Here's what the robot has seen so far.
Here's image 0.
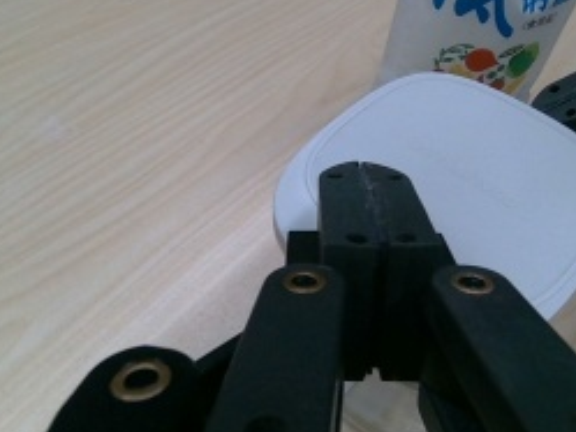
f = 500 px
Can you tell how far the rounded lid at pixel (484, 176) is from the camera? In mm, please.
About 114 millimeters from the camera.
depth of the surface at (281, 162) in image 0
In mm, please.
About 285 millimeters.
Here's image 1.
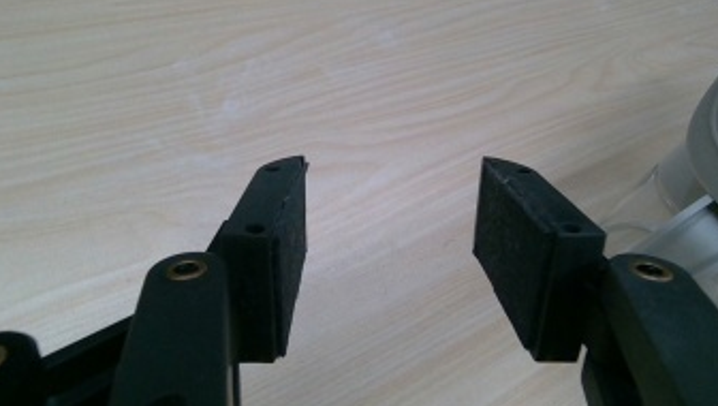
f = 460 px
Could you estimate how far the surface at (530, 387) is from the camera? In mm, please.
Roughly 202 millimeters from the viewpoint.
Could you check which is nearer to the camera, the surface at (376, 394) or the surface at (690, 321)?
Should be the surface at (690, 321).
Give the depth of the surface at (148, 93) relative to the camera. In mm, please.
The camera is 259 millimeters from the surface at (148, 93).
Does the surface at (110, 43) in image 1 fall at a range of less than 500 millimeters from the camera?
yes
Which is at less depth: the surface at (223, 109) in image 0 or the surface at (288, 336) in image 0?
I'd say the surface at (288, 336) in image 0.
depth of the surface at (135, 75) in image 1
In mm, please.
It's about 264 millimeters away.
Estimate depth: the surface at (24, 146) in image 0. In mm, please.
About 289 millimeters from the camera.
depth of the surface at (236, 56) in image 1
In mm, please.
Approximately 291 millimeters.
